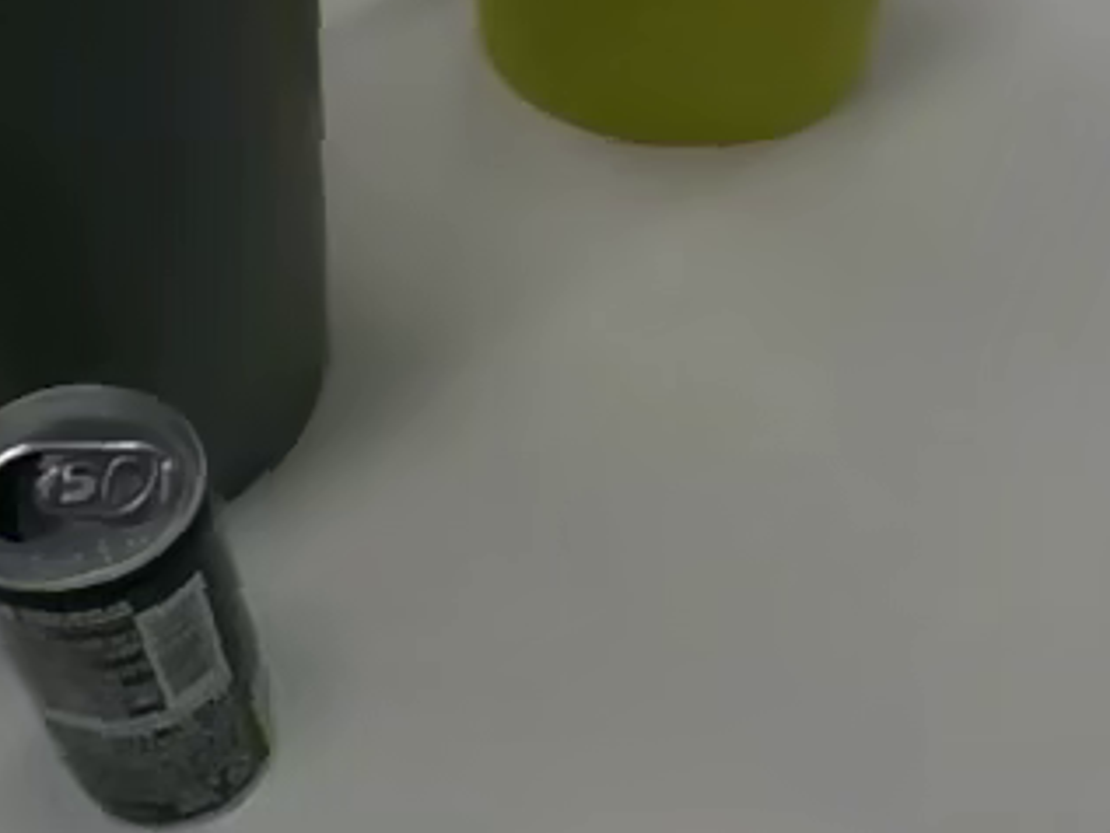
The distance from the gray bin located at column 68, row 64 to the small dark can located at column 106, row 603 is 10.7 cm.
The depth of the small dark can located at column 106, row 603 is 27.0 cm.
Width-wise, the small dark can located at column 106, row 603 comes in at 4.9 cm.
